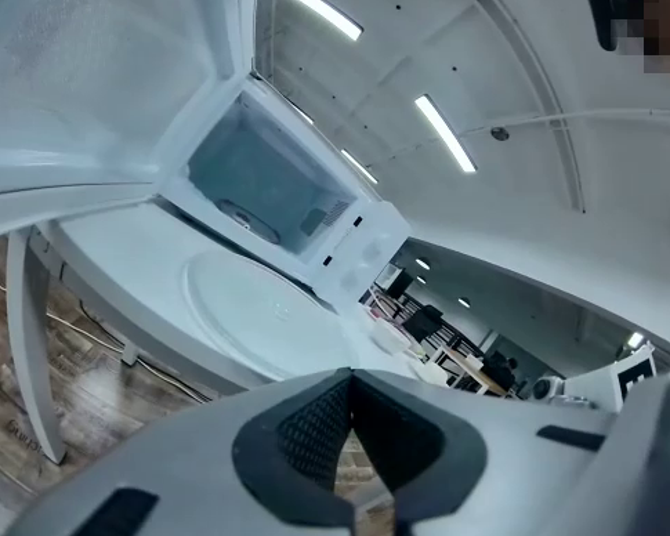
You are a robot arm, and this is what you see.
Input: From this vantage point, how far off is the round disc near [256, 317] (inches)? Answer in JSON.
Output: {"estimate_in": 9.2}
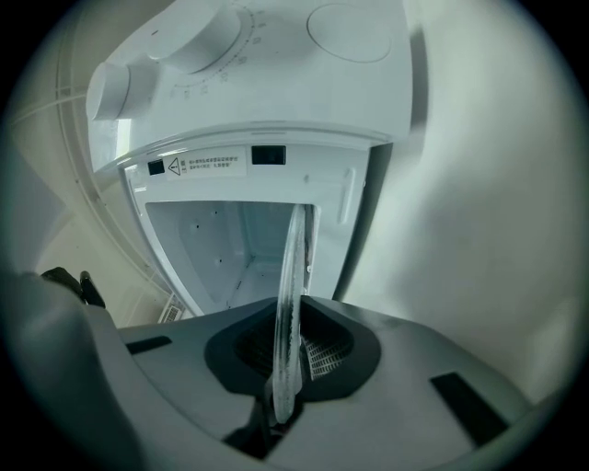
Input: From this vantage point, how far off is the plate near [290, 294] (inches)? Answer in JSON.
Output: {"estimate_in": 3.8}
